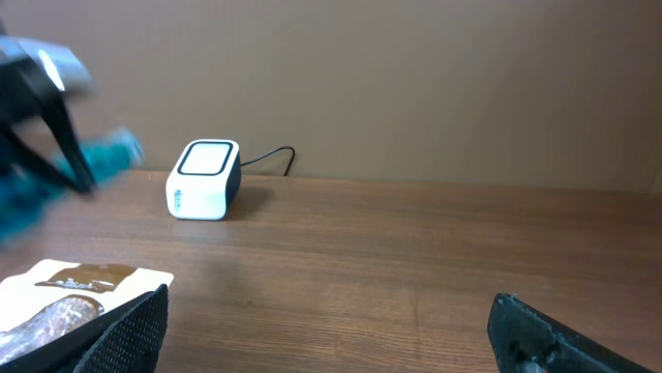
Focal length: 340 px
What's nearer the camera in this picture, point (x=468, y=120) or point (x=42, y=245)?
Point (x=42, y=245) is the nearer one.
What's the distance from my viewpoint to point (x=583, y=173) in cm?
About 58.4 cm from the camera.
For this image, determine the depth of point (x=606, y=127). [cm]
Roughly 54.7 cm from the viewpoint.
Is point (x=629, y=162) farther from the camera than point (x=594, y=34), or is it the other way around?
The farther one is point (x=629, y=162).
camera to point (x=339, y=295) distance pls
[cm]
The camera is 35.7 cm from point (x=339, y=295).
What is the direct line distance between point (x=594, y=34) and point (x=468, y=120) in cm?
Straight line: 20.8 cm.
